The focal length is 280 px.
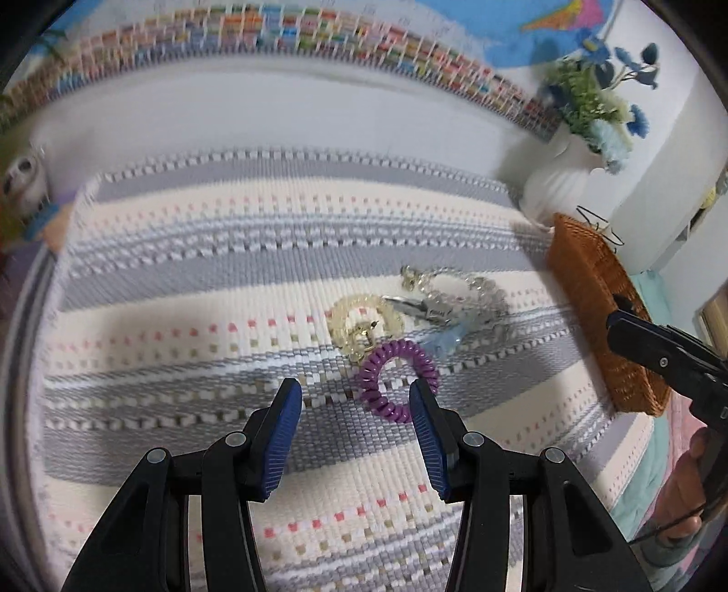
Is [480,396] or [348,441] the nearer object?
[348,441]

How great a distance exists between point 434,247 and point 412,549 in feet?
0.826

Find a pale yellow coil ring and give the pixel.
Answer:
(365, 327)

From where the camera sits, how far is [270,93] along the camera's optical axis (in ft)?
0.704

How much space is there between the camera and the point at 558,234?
28.0 cm

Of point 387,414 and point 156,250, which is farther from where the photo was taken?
point 156,250

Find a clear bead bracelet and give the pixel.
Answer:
(473, 295)

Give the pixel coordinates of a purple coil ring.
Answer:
(398,381)

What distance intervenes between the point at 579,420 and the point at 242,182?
0.402m

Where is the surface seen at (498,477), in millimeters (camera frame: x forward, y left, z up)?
(58, -37, -44)

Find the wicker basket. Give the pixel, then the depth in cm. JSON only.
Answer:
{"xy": [587, 292], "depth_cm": 24.9}

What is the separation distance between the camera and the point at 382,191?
28.2 cm

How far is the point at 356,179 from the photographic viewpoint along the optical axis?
279 millimetres

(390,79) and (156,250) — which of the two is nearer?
(156,250)

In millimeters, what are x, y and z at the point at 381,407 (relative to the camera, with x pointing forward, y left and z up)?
(154, -13, -55)

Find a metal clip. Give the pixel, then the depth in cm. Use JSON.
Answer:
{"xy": [417, 308], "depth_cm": 20.9}

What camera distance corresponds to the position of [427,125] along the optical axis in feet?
0.969

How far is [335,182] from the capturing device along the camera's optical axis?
10.50 inches

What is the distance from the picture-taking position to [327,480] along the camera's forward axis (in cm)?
13.2

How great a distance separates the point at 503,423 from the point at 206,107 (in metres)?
0.395

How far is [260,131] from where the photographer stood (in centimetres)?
24.9

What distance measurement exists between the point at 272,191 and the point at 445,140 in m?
0.250
